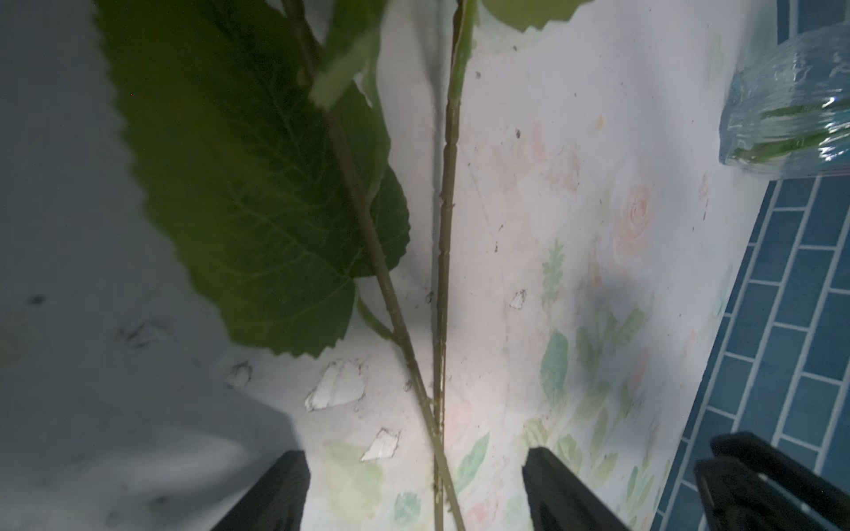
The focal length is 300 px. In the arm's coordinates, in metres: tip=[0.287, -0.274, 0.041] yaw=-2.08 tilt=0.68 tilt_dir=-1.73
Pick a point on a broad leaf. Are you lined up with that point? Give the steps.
Broad leaf: at (234, 164)
Going straight down, the gripper lands at: (379, 414)
Offset right in the picture ≈ -0.036 m
Offset up in the picture ≈ 0.082 m
Picture right, in the arm's axes = (cos(yaw), sin(yaw)) = (cos(-2.08), sin(-2.08)) = (-0.487, -0.873)
Picture up, in the arm's axes = (-sin(yaw), cos(yaw)) = (0.873, -0.487)
Move = offset right * picture right + offset up * picture up = -0.036 * (-0.487, -0.873) + 0.082 * (0.873, -0.487) = (0.089, -0.009) m
New position = tip + move = (0.287, -0.274) + (0.089, -0.009) = (0.376, -0.283) m
Distance to move = sqrt(0.089^2 + (-0.009)^2) = 0.089 m
Lined up (within 0.02 m)? 0.089 >= 0.02, so no
